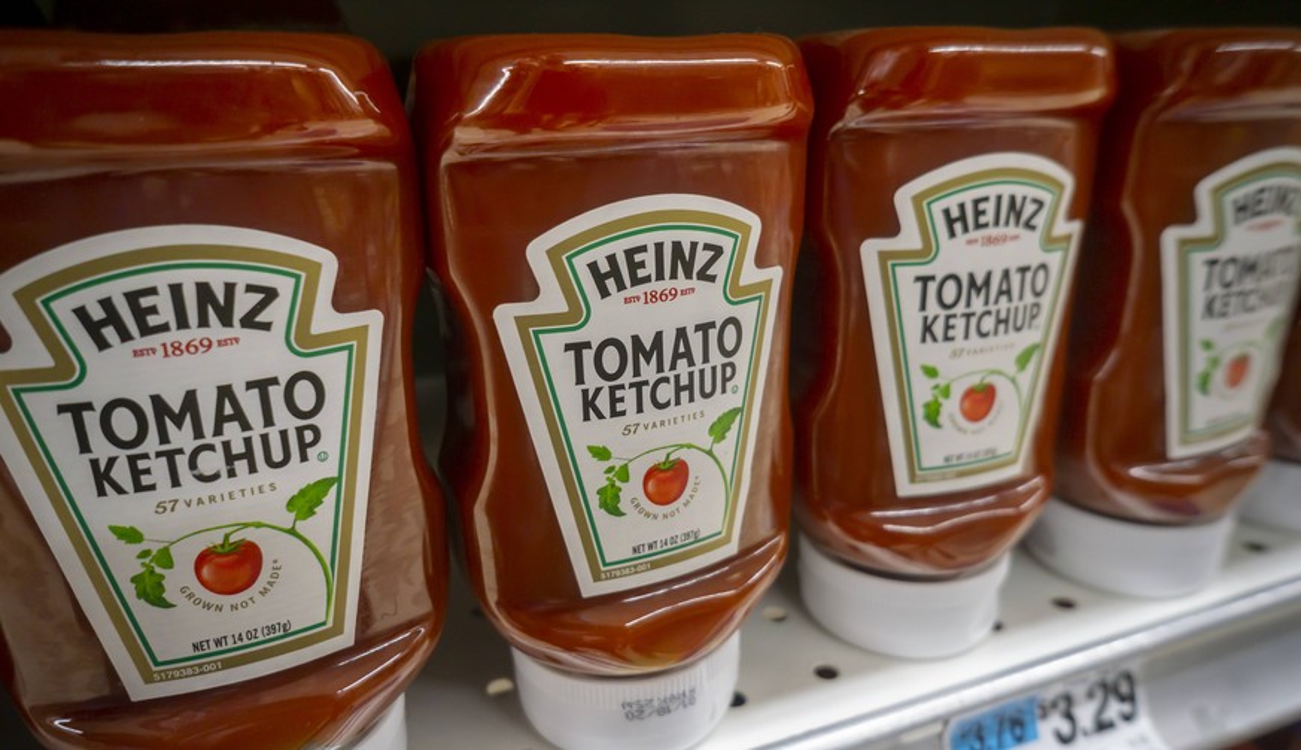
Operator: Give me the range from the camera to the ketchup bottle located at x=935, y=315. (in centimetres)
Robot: 31.5
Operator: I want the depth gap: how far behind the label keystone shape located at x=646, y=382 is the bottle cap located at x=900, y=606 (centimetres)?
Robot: 5.9
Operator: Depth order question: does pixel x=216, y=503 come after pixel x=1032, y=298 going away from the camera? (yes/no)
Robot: No.
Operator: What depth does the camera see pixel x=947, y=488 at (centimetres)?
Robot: 33.3
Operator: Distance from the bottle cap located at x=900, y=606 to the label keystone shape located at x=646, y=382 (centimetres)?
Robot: 11.6
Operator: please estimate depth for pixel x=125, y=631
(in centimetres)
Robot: 25.7
